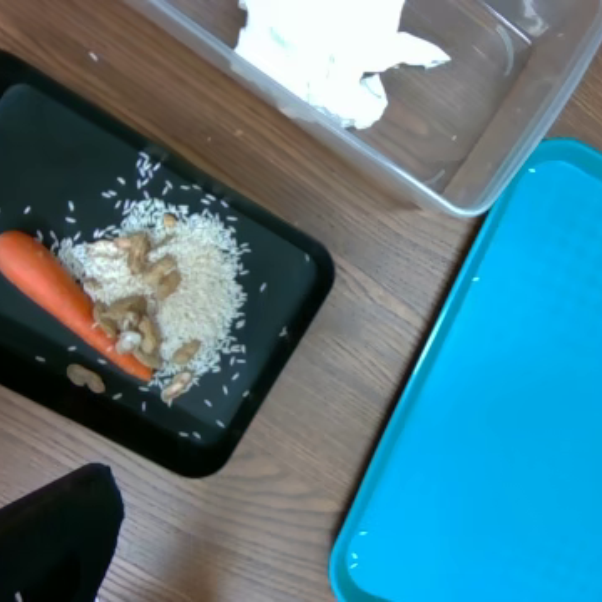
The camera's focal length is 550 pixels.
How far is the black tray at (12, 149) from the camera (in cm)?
38.7
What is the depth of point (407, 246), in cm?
42.3
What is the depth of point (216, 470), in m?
0.406
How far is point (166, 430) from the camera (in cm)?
40.4
